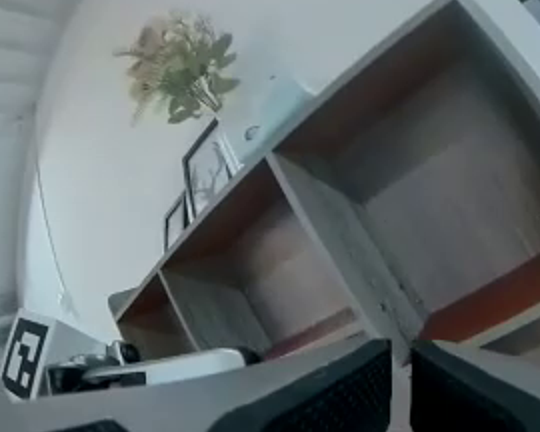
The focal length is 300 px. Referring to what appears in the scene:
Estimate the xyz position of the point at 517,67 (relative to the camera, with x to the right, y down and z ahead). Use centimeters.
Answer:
(19.2, -12.7, 17.3)

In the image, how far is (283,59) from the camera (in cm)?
50.1

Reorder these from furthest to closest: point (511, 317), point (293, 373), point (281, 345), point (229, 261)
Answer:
point (229, 261) > point (281, 345) > point (511, 317) > point (293, 373)

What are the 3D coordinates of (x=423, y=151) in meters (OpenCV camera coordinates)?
(0.194, -0.086, 0.355)

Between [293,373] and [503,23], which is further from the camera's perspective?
[503,23]

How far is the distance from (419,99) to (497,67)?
12.9 cm

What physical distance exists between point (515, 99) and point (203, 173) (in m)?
0.552

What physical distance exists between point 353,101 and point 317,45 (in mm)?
199

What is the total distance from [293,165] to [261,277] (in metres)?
0.278

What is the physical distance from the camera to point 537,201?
26.1 centimetres

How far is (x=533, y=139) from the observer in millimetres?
252

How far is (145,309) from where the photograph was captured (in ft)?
2.459

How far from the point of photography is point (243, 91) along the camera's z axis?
0.568 meters

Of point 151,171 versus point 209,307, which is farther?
point 151,171

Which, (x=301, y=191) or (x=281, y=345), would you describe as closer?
(x=301, y=191)

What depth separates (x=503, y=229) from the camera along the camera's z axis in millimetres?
296

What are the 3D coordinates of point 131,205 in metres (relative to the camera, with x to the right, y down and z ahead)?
(-0.395, -0.027, 0.913)

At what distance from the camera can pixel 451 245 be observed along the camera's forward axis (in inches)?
13.58

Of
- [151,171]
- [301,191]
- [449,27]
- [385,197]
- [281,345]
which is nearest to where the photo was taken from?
[449,27]

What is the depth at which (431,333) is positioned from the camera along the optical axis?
1.016 feet

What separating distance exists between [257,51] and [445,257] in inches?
19.05

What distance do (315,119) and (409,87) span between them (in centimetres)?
13.3

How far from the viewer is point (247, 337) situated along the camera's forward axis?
0.573 metres
